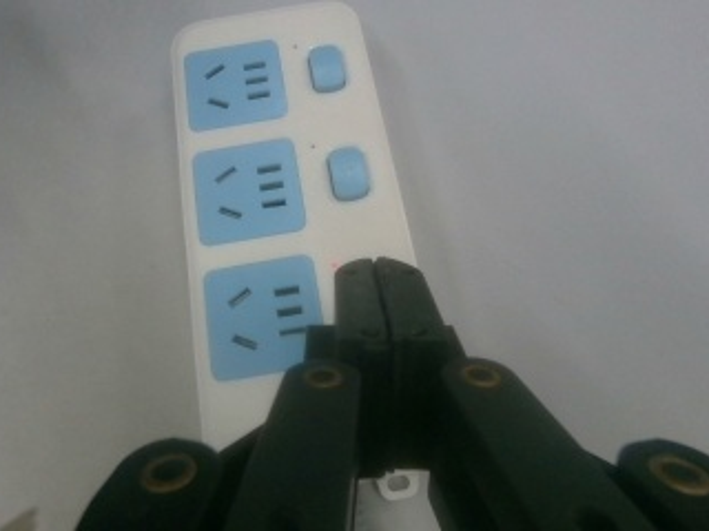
### What is the depth value of the point at x=473, y=332? No need to be exact. Say it as you would aloud.
seven inches

### How far is the point at x=639, y=401 from me, looking through this camera? No need to be exact. Say it as you would aloud.
seven inches

### How far from the camera would you say the white power strip @ x=273, y=175 is? No need to be exact. Say it as you would aloud.
six inches

### Need to know the nearer one: the point at x=72, y=193 or the point at x=282, y=346.
the point at x=282, y=346

### How far from the camera would you say the point at x=707, y=284 is? No need to be exact. Say it as you would aloud.
seven inches

### i need the depth for the point at x=178, y=266
No need to be exact. Say it as you would aloud.
seven inches

